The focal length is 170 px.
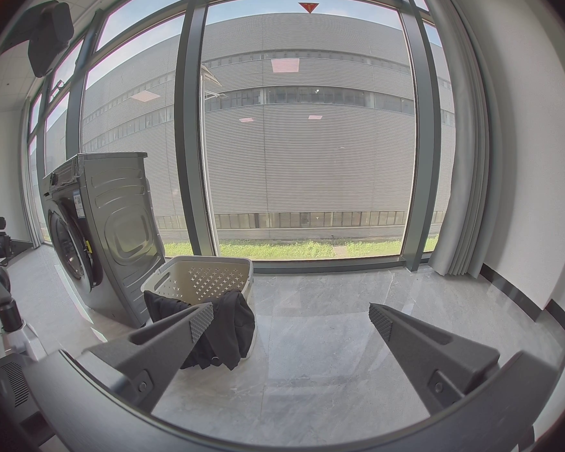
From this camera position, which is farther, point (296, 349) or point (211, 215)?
point (211, 215)

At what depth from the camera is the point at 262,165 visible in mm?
942

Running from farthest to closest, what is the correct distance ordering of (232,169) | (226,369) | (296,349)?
(232,169) → (296,349) → (226,369)

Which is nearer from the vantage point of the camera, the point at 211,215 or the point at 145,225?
the point at 145,225

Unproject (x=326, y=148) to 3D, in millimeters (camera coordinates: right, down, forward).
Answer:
(250, -448, 894)

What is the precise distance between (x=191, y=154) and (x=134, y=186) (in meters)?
0.359

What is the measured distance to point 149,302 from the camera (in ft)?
1.380

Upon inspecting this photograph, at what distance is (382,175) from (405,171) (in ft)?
0.597

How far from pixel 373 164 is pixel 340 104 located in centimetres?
40.8

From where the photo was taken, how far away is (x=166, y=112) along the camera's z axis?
812mm

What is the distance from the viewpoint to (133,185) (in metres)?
0.632

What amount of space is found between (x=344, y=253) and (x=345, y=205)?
13.69 inches

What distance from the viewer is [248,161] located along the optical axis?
935 millimetres

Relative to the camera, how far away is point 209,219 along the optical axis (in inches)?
42.30

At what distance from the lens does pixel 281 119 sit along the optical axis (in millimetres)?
843

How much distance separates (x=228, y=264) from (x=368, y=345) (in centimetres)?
68.3

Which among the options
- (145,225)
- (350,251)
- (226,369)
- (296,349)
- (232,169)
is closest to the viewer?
(226,369)

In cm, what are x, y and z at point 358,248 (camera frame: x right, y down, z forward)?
(53.2, 15.9, 111.3)

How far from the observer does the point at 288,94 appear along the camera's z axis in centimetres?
78.6

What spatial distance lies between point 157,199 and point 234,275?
85.5cm

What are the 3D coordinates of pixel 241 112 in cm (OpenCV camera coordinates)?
(-23.7, -64.5, 83.1)

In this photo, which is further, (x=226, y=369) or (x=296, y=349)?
(x=296, y=349)

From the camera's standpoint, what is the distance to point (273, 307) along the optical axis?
2.731ft
